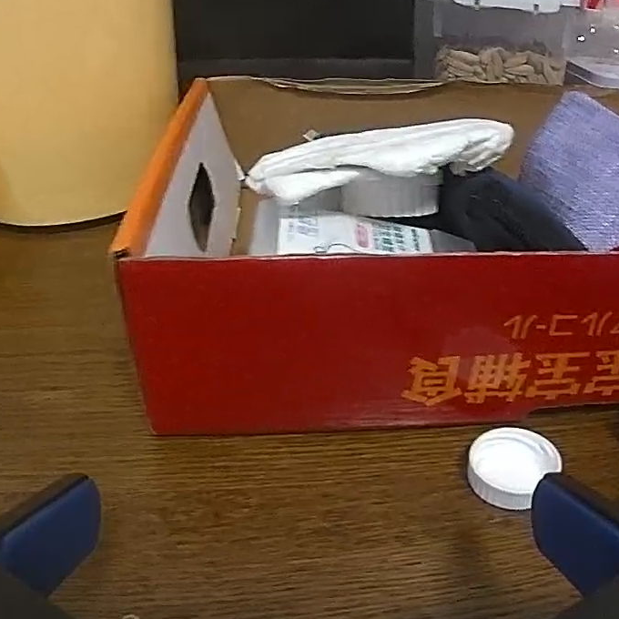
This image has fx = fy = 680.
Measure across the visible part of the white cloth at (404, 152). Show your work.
Physical size ≈ 9.9 cm
Opposite edges: (246, 181), (512, 133)
Apparent size = √((512 - 246)² + (181 - 133)²) = 270 px
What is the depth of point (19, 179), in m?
0.357
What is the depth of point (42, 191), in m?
0.360
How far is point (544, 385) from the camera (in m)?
0.221
